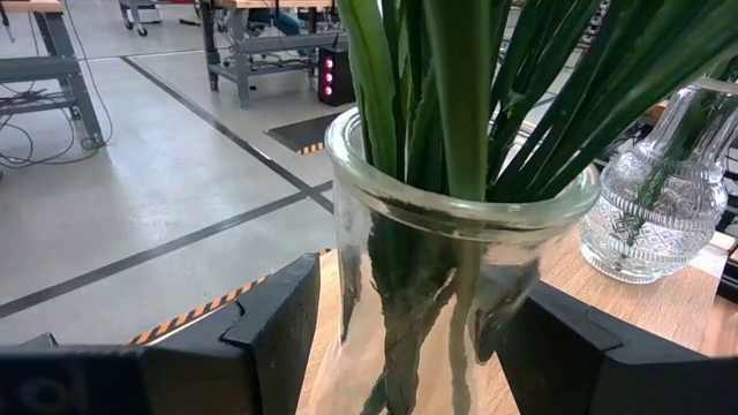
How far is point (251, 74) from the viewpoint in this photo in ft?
10.185

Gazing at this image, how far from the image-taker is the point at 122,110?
291.7cm

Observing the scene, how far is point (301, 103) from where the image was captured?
337.4 centimetres

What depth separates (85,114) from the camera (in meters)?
2.342

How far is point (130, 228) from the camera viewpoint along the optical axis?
180.9 cm

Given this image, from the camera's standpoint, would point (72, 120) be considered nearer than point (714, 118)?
No

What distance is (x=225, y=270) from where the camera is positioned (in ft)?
5.354

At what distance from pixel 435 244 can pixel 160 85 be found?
13.411 feet

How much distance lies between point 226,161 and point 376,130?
8.332 feet

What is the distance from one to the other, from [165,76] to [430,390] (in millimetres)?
4310

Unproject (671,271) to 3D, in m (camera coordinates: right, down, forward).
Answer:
(0.201, 0.041, 0.248)

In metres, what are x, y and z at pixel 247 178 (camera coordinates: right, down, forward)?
(-0.757, -0.199, 2.275)

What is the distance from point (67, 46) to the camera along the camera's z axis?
6.974 ft

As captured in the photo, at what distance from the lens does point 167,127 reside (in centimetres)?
274.6

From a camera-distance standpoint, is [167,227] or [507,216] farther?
[167,227]

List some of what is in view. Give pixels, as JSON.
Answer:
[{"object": "clear glass vase", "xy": [462, 265]}]

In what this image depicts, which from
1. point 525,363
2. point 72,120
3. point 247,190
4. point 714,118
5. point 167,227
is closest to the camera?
point 525,363

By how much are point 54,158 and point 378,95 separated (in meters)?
2.942
